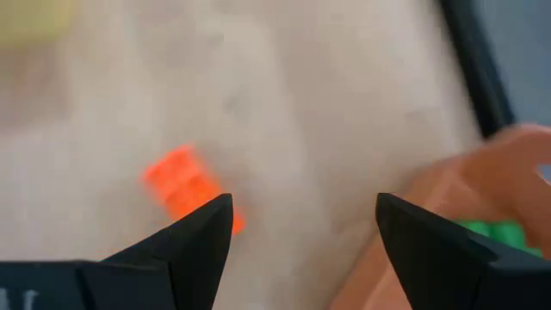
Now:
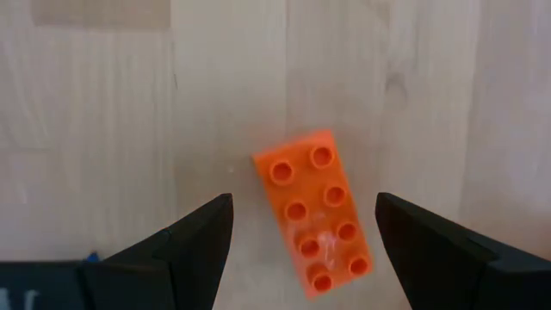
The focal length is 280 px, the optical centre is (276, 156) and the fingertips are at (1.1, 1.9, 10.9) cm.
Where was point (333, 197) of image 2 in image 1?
[196, 182]
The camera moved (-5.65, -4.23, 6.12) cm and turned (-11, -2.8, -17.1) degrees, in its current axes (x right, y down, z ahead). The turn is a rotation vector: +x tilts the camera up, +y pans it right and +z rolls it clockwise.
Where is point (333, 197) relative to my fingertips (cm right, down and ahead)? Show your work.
Same point in image 1: (196, 182)
Lens distortion: small
With the camera's turn undone = (196, 182) rotated by (11, 2.8, 17.1) degrees = (214, 106)
Disparity in x = 214 - 333 = -119 px
Pixels from centre = 214 - 276 = -62 px
Depth = (focal length · move right - pixels from centre · move ahead) / disparity = (280 · (-5.65) - (-62) · 6.12) / (-119) = (-1582 - (-379.44)) / (-119) = -1202.56 / (-119) = 10.1 cm
Right of the camera = (x - centre x) · depth / focal length = (333 - 276) · 10.1 / 280 = 2.1 cm
Down from the camera = (y - centre y) · depth / focal length = (197 - 156) · 10.1 / 280 = 1.5 cm
Offset = (right, down, depth) - fingertips = (2.1, 1.5, 10.1) - (1.1, 1.9, 10.9) = (1.0, -0.4, -0.8) cm
Between the fingers? yes
